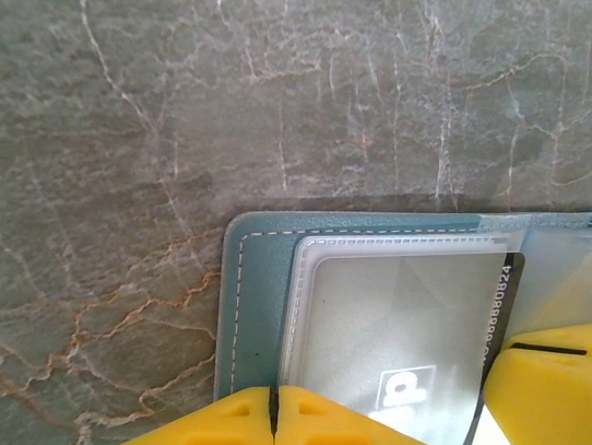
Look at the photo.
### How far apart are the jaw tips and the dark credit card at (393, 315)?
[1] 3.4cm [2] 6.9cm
[1]

